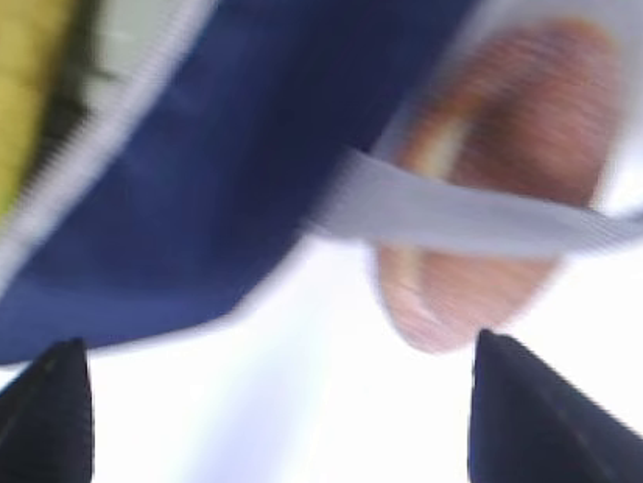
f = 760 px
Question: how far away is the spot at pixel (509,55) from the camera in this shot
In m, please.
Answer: 0.236 m

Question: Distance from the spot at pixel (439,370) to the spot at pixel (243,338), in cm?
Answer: 8.4 cm

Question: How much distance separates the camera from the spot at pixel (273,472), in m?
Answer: 0.339 m

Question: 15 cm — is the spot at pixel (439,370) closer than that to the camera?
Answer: nope

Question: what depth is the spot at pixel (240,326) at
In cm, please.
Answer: 32.8 cm

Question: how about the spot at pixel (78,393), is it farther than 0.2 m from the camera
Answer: nope

